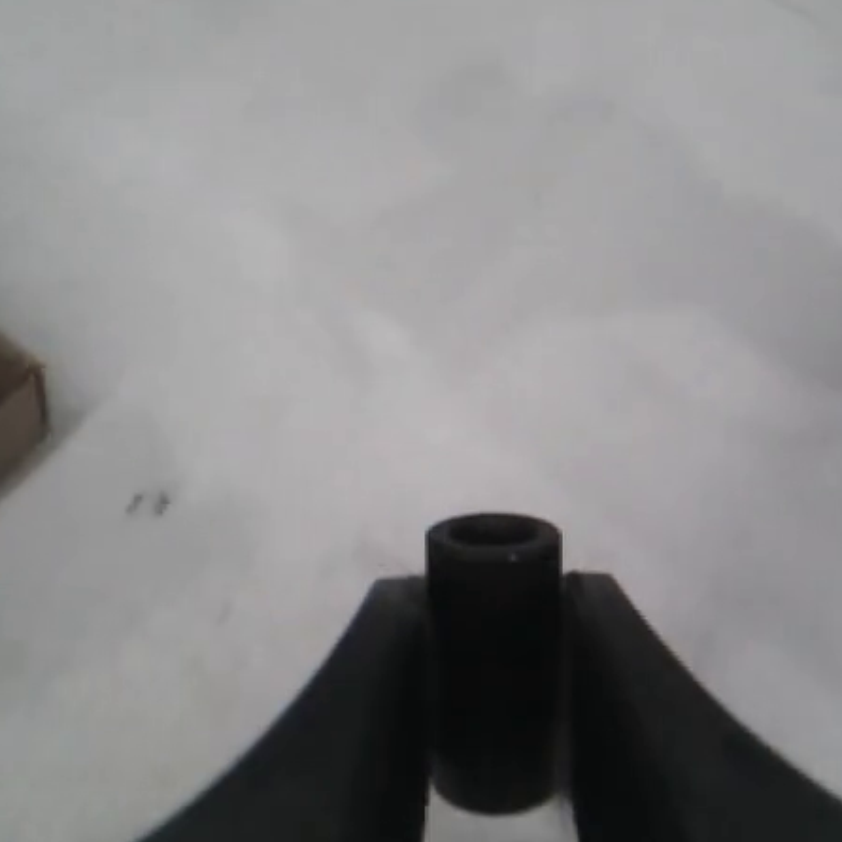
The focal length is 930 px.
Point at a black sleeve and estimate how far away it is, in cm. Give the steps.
Location: (493, 674)
Edges: (492, 513), (502, 815)
Apparent size = √((502 - 492)² + (815 - 513)²) = 302 px
Real size ≈ 3.6 cm
Depth = focal length × real size / apparent size = 930 × 3.6 / 302 = 11.1 cm
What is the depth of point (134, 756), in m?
0.317
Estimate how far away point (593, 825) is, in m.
0.095
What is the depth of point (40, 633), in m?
0.325
